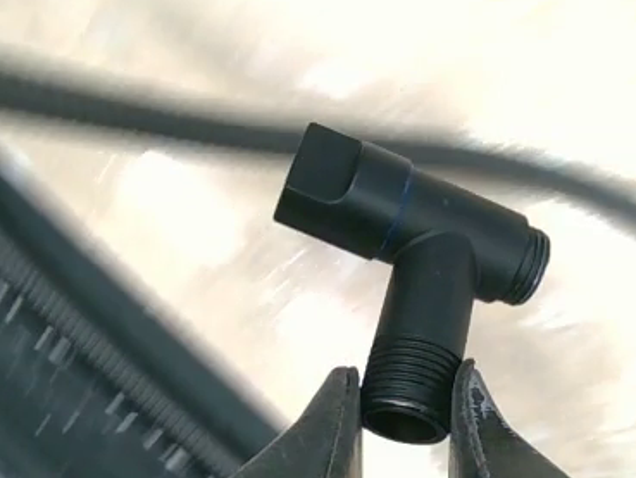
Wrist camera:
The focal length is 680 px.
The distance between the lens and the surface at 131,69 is 30 cm.
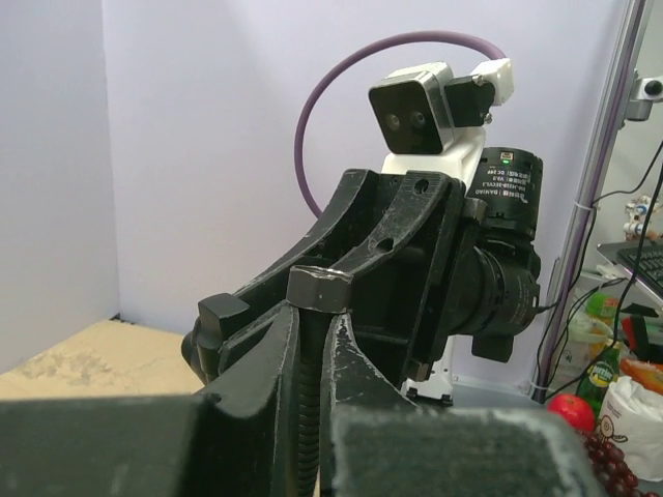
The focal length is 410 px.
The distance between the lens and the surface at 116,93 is 92 cm.
